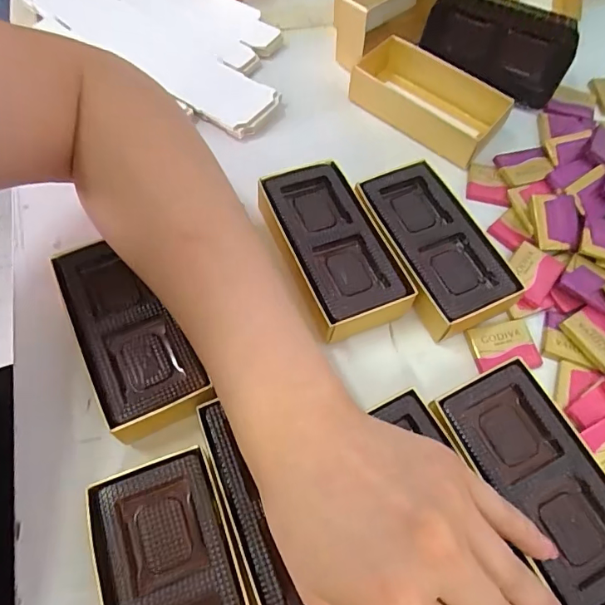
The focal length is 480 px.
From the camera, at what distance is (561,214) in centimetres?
33.1

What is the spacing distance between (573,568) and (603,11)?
21.83 inches

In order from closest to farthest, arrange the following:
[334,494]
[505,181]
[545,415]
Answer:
[334,494] → [545,415] → [505,181]

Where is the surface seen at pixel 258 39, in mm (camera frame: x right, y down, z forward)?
(-38, -224, 411)

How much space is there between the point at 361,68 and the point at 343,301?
20.0 cm

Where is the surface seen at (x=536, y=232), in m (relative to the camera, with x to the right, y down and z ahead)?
(0.158, -0.048, 0.327)

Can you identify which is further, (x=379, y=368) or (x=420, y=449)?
(x=379, y=368)

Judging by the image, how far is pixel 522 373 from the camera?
259mm

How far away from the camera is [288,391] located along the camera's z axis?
206 millimetres

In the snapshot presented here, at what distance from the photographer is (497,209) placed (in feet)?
1.158

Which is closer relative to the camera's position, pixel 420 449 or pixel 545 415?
pixel 420 449

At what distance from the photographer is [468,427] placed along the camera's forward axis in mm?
256

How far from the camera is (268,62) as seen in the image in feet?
1.368

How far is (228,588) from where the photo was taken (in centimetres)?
21.7

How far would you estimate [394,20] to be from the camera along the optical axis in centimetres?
43.4

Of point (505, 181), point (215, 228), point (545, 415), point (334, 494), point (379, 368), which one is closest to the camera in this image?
point (334, 494)

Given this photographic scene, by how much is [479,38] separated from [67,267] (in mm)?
353

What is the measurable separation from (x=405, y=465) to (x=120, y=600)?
140 mm

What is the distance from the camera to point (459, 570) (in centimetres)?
17.3

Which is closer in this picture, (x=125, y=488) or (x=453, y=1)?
(x=125, y=488)

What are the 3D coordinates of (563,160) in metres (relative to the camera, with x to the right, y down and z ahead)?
(0.195, -0.106, 0.361)

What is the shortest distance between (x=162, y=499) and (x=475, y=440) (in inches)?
6.34

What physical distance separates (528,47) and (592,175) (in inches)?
4.65
